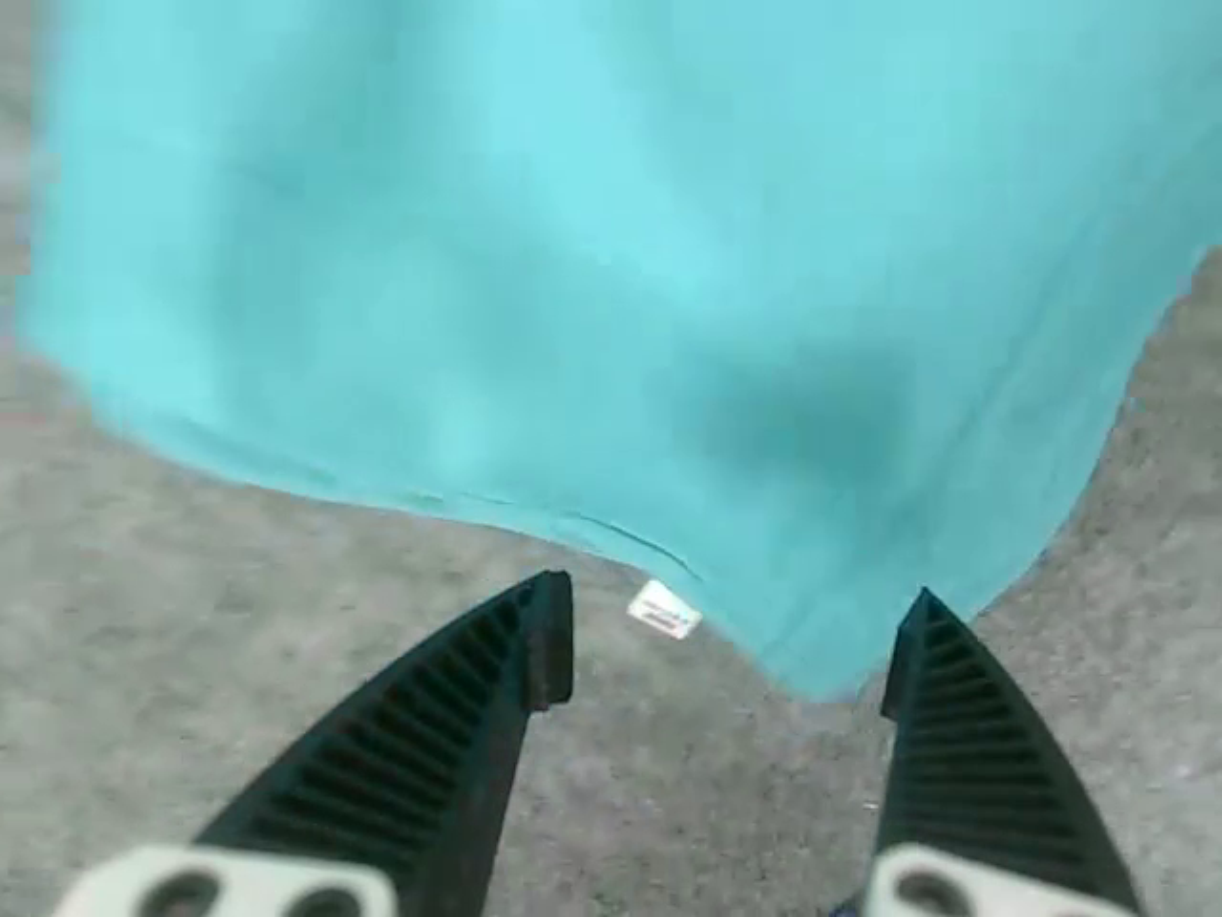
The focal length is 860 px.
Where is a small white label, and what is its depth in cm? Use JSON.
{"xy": [661, 614], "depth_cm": 19.6}
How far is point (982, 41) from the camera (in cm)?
14.9
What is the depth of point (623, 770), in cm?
21.6
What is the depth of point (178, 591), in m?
0.194
